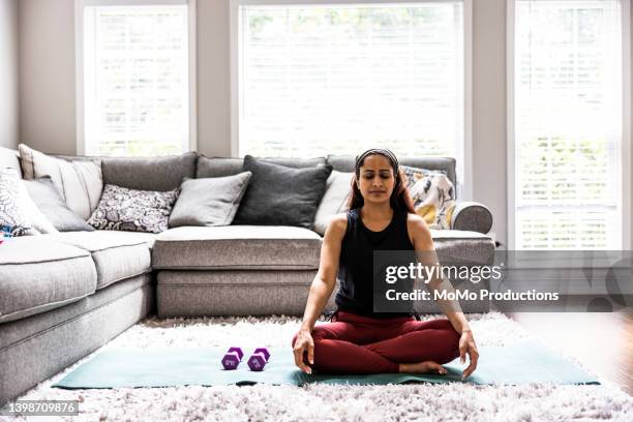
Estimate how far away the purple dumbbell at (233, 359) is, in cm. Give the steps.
Edges: (239, 347), (225, 370)
Real span: about 9.3 cm
Apparent span = sqrt((239 - 225)^2 + (370 - 347)^2) = 27 px
Focal length: about 600 px
Depth = focal length * real span / apparent span = 600 * 9.3 / 27 = 206.7 cm
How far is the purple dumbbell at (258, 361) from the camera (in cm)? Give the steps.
Edges: (258, 347), (258, 371)
Real span: about 8.3 cm
Apparent span = 371 - 347 = 24 px
Depth = focal length * real span / apparent span = 600 * 8.3 / 24 = 207.5 cm
